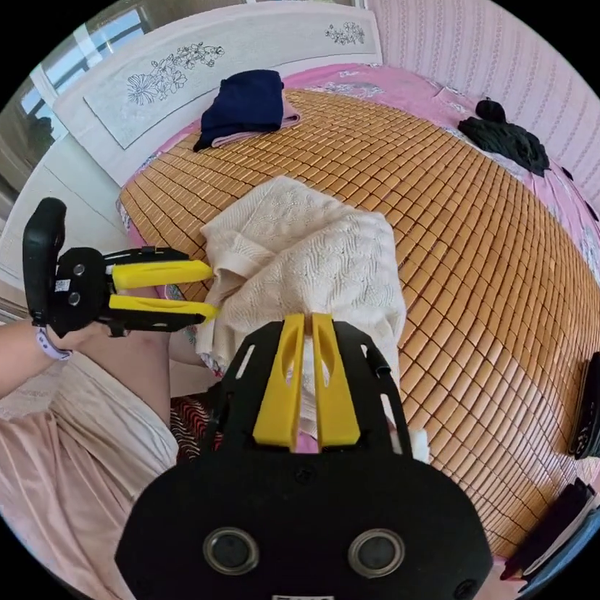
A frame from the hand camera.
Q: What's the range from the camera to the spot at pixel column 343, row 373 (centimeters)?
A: around 7.7 cm
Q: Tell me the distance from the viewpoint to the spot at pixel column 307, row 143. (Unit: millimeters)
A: around 346 mm
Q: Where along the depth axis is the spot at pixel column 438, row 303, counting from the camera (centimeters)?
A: around 21.1 cm
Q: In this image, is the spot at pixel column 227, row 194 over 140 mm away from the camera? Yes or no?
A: yes
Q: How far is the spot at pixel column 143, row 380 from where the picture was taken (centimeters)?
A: around 23.3 cm
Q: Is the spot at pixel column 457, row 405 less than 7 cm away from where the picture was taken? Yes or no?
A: no
